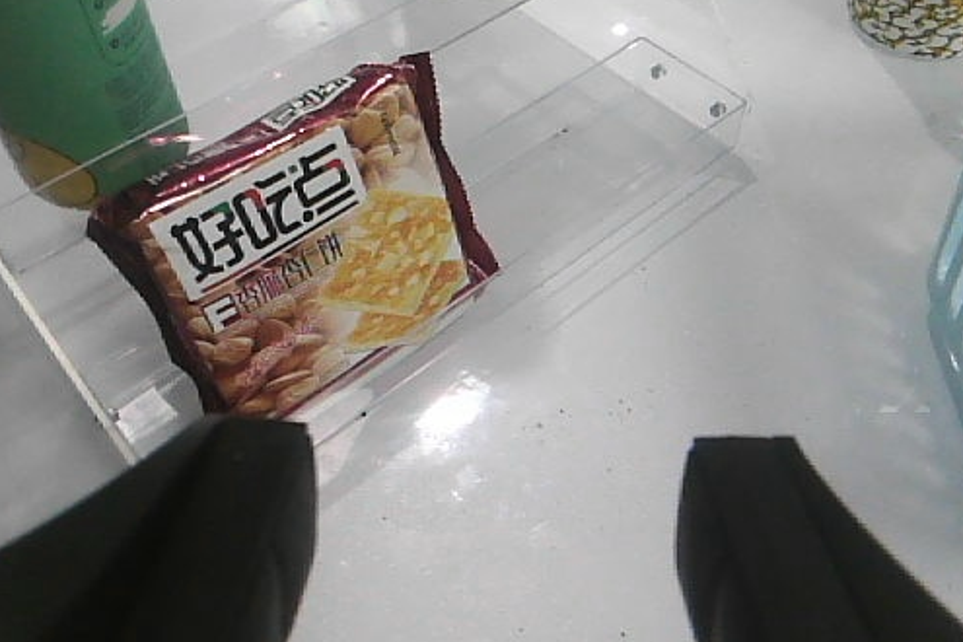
> is the maroon snack packet thinner than 0.07m across
a. No
b. Yes
a. No
